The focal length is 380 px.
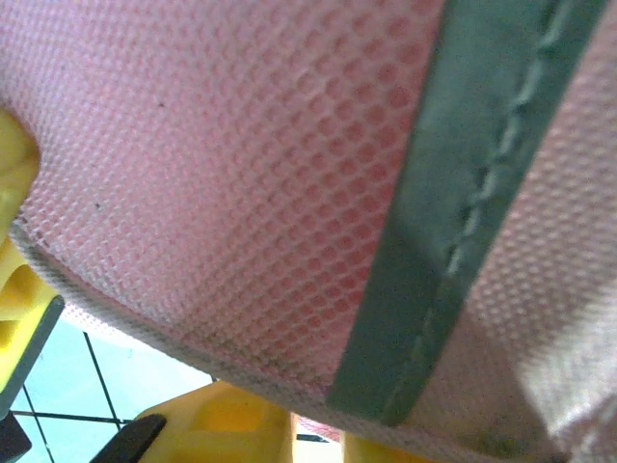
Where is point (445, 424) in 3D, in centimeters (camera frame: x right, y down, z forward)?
(2.1, 2.9, 5.9)

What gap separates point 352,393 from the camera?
6.2 cm

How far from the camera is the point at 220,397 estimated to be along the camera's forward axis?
0.235ft

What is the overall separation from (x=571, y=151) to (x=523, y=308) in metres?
0.02

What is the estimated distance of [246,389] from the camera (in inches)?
2.63

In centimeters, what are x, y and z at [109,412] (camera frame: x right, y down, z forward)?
(-13.9, 12.4, 26.4)

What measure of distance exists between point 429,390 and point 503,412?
0.01 metres

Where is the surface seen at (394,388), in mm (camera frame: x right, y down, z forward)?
(14, 24, 60)

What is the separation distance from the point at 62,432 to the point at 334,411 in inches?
12.97

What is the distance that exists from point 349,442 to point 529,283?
0.04 metres

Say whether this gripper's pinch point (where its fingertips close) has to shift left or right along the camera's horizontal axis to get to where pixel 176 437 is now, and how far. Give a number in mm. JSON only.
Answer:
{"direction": "left", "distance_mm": 22}

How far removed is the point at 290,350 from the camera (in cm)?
6.4

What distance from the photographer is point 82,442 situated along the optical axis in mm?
288

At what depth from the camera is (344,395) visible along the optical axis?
0.06 m

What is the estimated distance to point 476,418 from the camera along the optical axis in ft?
0.20

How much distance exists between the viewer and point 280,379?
0.213ft

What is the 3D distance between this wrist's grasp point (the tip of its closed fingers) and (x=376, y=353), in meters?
0.04

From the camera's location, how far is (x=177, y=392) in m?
0.23

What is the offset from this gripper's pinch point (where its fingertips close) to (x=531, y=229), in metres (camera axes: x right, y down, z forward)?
(0.027, -0.035, -0.043)

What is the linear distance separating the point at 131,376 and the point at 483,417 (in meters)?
0.24
